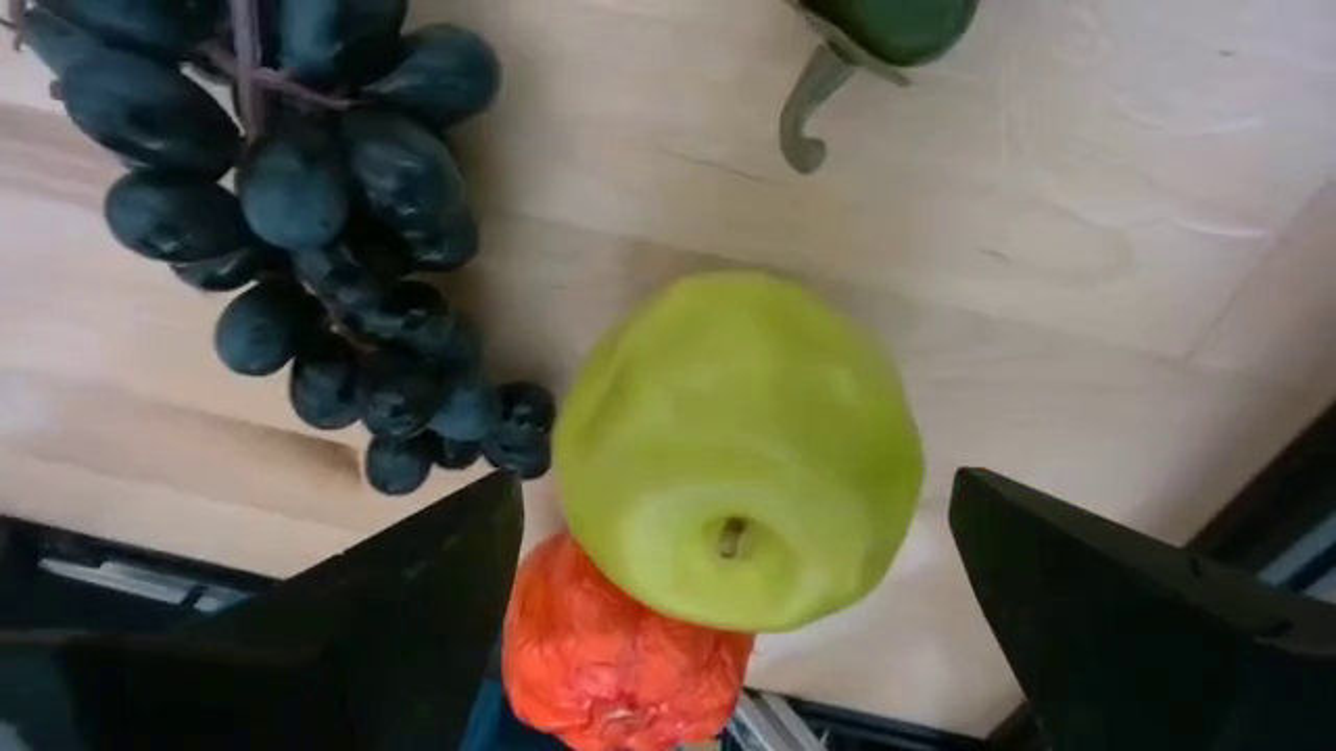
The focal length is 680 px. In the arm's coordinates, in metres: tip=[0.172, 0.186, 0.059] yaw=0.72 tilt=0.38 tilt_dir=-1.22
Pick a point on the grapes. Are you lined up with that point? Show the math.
Grapes: pixel (316, 190)
Going straight down, the gripper lands at: (738, 466)
Gap right in the image ≈ -0.074 m
Gap up in the image ≈ 0.036 m
Image right, in the arm's axes = (cos(yaw), sin(yaw)) = (cos(0.72), sin(0.72)) = (0.752, 0.659)
Image up, in the arm's axes = (-sin(yaw), cos(yaw)) = (-0.659, 0.752)
Move = gap right × image right + gap up × image up = -0.074 × (0.752, 0.659) + 0.036 × (-0.659, 0.752) = (-0.079, -0.022) m
Target = tip + move = (0.172, 0.186) + (-0.079, -0.022) = (0.093, 0.164) m
Distance to move = √((-0.079)² + (-0.022)²) = 0.082 m
Lined up (within 0.02 m)? 0.082 ≥ 0.02, so no
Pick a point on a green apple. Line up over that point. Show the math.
Green apple: pixel (735, 447)
Going straight down, the gripper lands at: (738, 466)
Gap right in the image ≈ -0.001 m
Gap up in the image ≈ 0.002 m
Image right, in the arm's axes = (cos(yaw), sin(yaw)) = (cos(0.72), sin(0.72)) = (0.752, 0.659)
Image up, in the arm's axes = (-sin(yaw), cos(yaw)) = (-0.659, 0.752)
Move = gap right × image right + gap up × image up = -0.001 × (0.752, 0.659) + 0.002 × (-0.659, 0.752) = (-0.002, 0.001) m
Target = tip + move = (0.172, 0.186) + (-0.002, 0.001) = (0.170, 0.187) m
Distance to move = √((-0.002)² + 0.001²) = 0.002 m
Lined up before moving (within 0.02 m)? 0.002 < 0.02, so yes
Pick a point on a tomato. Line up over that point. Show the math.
Tomato: pixel (629, 658)
Going straight down, the gripper lands at: (738, 466)
Gap right in the image ≈ -0.023 m
Gap up in the image ≈ -0.089 m
Image right, in the arm's axes = (cos(yaw), sin(yaw)) = (cos(0.72), sin(0.72)) = (0.752, 0.659)
Image up, in the arm's axes = (-sin(yaw), cos(yaw)) = (-0.659, 0.752)
Move = gap right × image right + gap up × image up = -0.023 × (0.752, 0.659) + (-0.089) × (-0.659, 0.752) = (0.041, -0.082) m
Target = tip + move = (0.172, 0.186) + (0.041, -0.082) = (0.213, 0.104) m
Distance to move = √(0.041² + (-0.082)²) = 0.092 m
Lined up before moving (within 0.02 m)? 0.092 ≥ 0.02, so no
